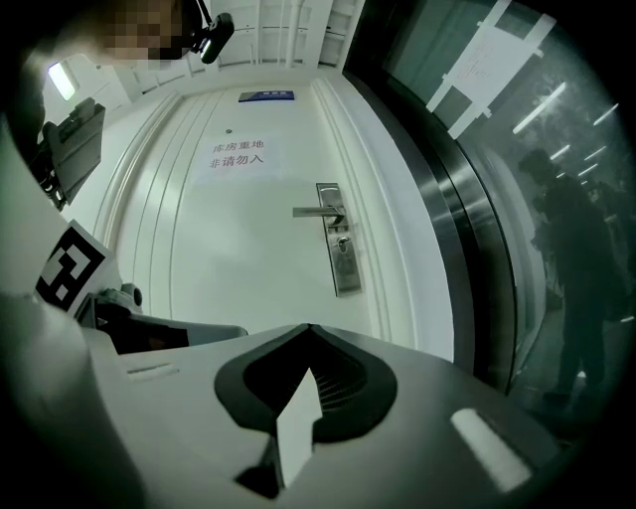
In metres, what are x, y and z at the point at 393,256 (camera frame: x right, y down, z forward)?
(0.200, 0.016, 0.368)

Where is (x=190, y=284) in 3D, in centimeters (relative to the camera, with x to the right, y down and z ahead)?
(-32.1, 8.7, 31.2)

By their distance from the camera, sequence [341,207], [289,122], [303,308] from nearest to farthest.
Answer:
[303,308], [341,207], [289,122]

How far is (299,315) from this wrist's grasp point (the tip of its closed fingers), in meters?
0.258

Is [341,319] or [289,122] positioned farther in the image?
[289,122]

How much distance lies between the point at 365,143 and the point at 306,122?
0.277 metres

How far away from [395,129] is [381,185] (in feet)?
1.369

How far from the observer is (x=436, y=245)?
0.431 metres

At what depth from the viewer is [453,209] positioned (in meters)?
0.418

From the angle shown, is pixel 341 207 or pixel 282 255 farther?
pixel 341 207

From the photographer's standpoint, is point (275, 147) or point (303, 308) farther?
point (275, 147)

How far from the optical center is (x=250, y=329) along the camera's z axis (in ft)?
1.029

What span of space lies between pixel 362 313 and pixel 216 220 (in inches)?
18.32

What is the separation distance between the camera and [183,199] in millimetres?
361

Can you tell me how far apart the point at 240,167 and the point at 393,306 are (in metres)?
0.600

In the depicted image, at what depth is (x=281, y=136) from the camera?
480 mm

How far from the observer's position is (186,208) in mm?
356

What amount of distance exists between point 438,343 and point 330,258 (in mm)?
427

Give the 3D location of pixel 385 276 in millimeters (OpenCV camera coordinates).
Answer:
(174, 66, 359)

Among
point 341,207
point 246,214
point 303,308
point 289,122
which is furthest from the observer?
point 289,122

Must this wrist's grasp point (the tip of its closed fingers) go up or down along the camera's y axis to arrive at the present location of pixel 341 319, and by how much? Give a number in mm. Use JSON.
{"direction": "down", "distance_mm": 118}

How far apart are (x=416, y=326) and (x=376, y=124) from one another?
828mm

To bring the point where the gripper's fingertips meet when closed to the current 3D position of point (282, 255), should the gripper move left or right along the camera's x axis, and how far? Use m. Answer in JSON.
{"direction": "left", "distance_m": 0.078}

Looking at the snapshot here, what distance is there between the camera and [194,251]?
13.15 inches

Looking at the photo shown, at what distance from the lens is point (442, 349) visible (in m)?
0.334

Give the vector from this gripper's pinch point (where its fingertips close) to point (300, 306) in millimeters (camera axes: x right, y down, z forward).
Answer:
(-31, 81, 241)

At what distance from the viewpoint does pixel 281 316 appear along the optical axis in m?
0.334
